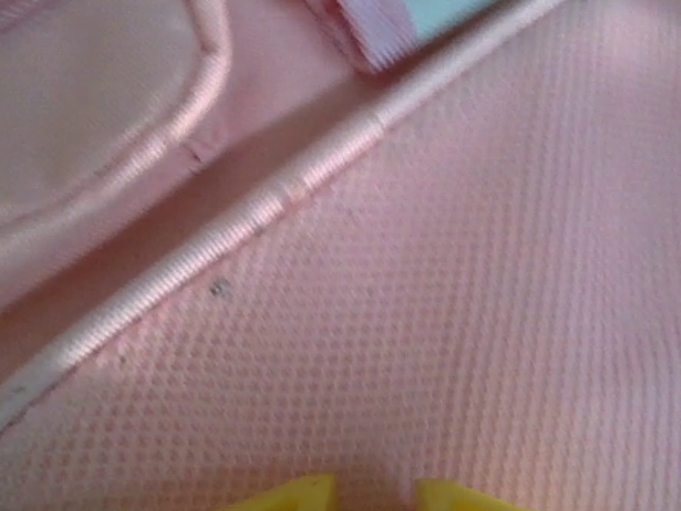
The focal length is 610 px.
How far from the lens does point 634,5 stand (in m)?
0.125

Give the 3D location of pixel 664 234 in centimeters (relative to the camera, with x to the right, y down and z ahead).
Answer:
(6.3, -0.4, 11.4)

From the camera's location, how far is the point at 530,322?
104mm

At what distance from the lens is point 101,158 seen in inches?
3.92

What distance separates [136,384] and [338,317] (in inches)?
1.30

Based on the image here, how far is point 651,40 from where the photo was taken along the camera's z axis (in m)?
0.125

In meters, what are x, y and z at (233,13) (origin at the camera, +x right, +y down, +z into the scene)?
(-0.019, -0.043, 0.111)

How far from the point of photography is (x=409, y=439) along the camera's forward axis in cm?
9.7

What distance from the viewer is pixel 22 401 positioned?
8.8cm

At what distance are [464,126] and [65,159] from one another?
0.225 feet

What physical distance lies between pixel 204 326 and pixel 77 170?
0.032 metres

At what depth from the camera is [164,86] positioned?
0.342 ft

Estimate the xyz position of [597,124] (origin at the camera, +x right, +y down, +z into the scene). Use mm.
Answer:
(50, -25, 116)

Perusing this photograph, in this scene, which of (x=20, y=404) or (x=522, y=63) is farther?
(x=522, y=63)

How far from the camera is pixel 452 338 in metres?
0.102

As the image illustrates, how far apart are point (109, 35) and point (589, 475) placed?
111 millimetres

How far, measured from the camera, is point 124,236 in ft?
0.336

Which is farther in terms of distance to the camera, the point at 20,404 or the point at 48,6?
the point at 48,6

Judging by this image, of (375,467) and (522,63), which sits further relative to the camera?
(522,63)

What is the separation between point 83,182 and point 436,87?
0.063 meters

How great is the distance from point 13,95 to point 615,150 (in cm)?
10.9
